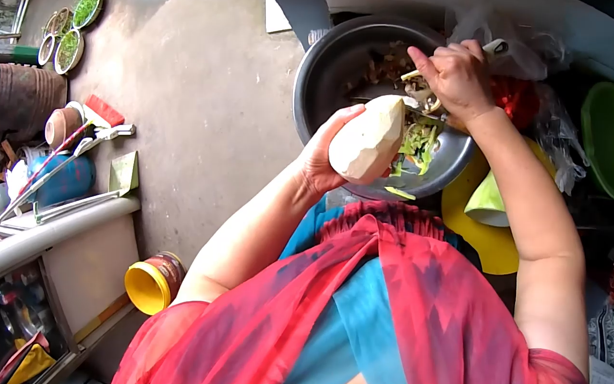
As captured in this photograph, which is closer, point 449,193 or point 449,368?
point 449,368

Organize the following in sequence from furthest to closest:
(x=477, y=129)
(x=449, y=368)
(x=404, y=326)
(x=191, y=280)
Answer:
(x=191, y=280), (x=477, y=129), (x=404, y=326), (x=449, y=368)

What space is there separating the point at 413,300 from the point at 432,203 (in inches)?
18.64

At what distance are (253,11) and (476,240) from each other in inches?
60.94

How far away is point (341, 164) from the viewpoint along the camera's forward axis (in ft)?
1.116

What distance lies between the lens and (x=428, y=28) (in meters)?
0.517

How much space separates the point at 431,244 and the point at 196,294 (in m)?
0.279

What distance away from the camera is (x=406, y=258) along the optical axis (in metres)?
0.263

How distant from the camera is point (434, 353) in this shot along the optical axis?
0.599 feet

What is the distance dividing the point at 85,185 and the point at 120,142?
44.0 centimetres

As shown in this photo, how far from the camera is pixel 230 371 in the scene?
17.5 cm

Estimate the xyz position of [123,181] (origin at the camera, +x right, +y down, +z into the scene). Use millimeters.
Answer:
(-1181, -100, 1644)

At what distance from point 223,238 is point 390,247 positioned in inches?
8.28

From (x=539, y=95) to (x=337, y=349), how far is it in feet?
2.435

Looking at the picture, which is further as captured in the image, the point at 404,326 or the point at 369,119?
the point at 369,119

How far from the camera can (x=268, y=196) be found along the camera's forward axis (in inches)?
14.97

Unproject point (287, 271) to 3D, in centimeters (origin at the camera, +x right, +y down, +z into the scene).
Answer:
(-1.9, 7.3, 26.8)

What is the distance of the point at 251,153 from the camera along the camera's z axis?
60.88 inches

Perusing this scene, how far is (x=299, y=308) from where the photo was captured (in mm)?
224

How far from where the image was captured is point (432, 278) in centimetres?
23.5

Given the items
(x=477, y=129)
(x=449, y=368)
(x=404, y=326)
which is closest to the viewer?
(x=449, y=368)

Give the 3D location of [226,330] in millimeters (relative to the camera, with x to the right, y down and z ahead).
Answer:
(-65, 106, 207)

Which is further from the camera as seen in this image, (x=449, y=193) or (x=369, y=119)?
(x=449, y=193)
